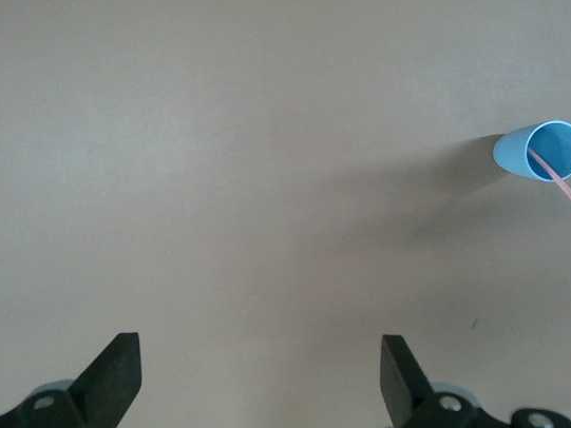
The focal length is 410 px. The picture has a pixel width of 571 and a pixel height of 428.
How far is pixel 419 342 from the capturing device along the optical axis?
2.148 ft

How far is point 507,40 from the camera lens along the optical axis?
0.590 m

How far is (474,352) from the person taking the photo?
0.659 m

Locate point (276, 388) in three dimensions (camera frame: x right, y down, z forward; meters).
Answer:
(-0.015, 0.281, 0.662)

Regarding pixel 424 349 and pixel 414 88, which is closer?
pixel 414 88

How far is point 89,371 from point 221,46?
546 millimetres

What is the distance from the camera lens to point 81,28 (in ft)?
1.900

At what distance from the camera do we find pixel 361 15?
58.2 cm

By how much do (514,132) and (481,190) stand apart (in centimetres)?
9.8

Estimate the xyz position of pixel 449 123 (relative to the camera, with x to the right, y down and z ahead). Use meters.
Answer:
(0.245, -0.135, 0.606)

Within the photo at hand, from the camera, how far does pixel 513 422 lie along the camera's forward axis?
10.1 centimetres

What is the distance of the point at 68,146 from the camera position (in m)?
0.602

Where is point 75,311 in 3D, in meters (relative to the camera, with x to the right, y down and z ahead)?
(-0.328, 0.152, 0.639)

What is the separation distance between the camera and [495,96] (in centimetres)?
60.1

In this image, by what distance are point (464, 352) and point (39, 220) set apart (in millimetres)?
697

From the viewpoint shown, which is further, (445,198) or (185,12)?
(445,198)

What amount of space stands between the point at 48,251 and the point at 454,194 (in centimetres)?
62.8

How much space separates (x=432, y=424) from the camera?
100 millimetres

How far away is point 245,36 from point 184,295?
40.0cm

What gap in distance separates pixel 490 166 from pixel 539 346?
0.307m

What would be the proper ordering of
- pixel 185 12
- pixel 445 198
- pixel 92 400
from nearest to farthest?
pixel 92 400 < pixel 185 12 < pixel 445 198

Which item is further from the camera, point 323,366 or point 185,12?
point 323,366

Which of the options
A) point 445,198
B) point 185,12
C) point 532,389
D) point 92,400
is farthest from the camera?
point 532,389
